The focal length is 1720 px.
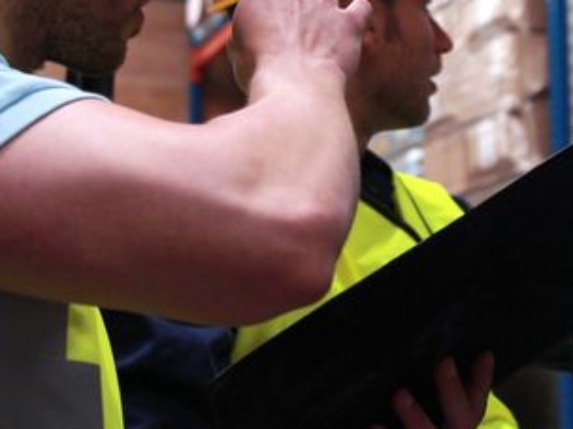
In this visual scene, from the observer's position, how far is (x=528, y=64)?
5.53 meters

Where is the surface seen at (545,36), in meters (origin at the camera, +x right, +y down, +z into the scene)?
(0.85, -0.58, 5.58)

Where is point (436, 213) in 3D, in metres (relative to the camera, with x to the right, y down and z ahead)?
(0.22, 0.00, 2.54)

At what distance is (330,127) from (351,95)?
45.5 inches

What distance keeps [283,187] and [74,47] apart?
0.38m

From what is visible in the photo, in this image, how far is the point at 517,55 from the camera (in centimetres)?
557

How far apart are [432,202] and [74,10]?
3.43ft

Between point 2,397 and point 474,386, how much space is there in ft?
1.33

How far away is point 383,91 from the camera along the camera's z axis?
253 cm

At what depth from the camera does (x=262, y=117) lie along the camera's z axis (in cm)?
137

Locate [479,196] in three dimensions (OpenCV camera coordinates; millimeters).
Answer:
(652, -60, 5776)

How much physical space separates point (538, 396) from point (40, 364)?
115cm

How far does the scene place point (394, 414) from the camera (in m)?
1.54

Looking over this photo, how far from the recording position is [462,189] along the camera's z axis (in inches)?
229

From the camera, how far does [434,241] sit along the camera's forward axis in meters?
1.34

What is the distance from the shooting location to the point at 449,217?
254 centimetres

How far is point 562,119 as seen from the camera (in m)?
5.49
